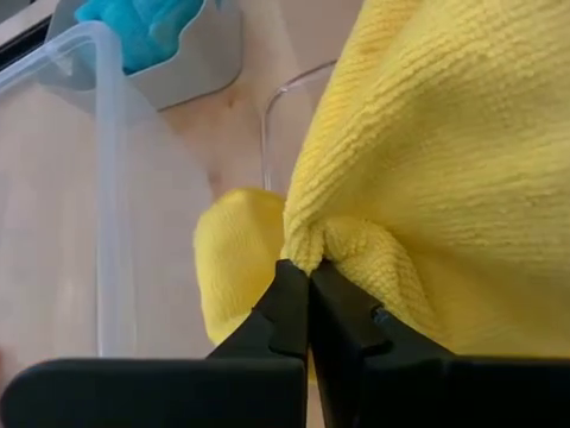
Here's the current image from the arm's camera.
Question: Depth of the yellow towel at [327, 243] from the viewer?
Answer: Approx. 4.0 in.

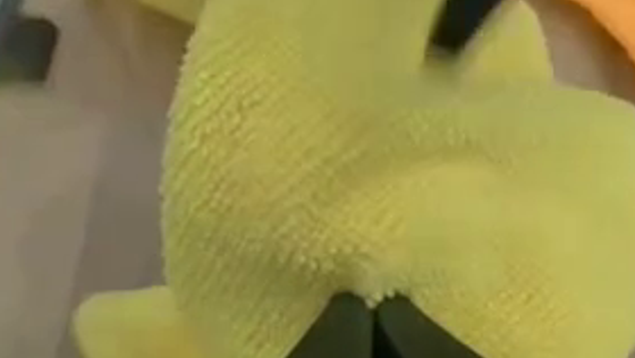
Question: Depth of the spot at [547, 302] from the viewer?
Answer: Approx. 4.6 in.

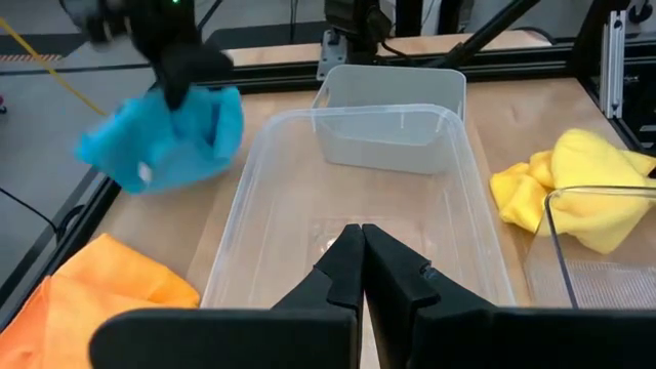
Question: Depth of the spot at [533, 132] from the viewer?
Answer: Approx. 18.8 in.

